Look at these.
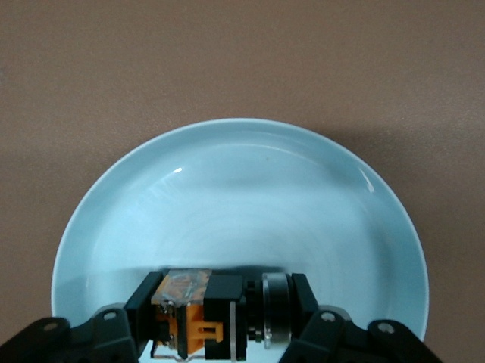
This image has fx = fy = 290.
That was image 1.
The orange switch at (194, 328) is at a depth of 12.5 centimeters.
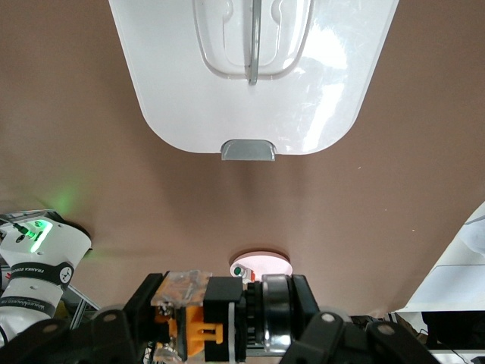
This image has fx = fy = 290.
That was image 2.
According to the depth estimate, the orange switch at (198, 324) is 12.8 centimeters from the camera.
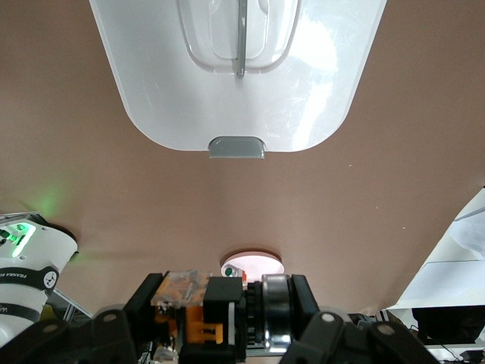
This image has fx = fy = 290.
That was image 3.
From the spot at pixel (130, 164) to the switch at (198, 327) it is 48.9 centimeters.
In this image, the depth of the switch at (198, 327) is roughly 12.7 centimeters.
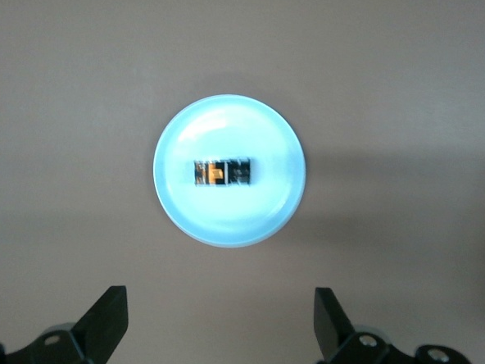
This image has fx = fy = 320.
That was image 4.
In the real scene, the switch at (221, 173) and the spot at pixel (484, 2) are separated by 36.7 centimeters, point to point.
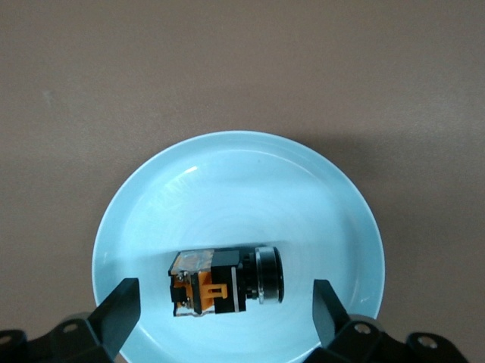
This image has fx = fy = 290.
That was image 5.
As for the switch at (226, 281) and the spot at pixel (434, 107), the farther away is the spot at pixel (434, 107).
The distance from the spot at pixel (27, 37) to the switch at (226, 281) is 19.9 centimeters.
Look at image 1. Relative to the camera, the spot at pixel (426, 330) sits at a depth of 16.8 centimeters.
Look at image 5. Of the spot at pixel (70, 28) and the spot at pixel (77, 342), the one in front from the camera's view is the spot at pixel (77, 342).
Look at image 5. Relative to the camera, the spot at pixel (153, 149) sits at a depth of 19.6 centimeters.
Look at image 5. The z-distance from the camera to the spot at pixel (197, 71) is 19.0 centimeters.
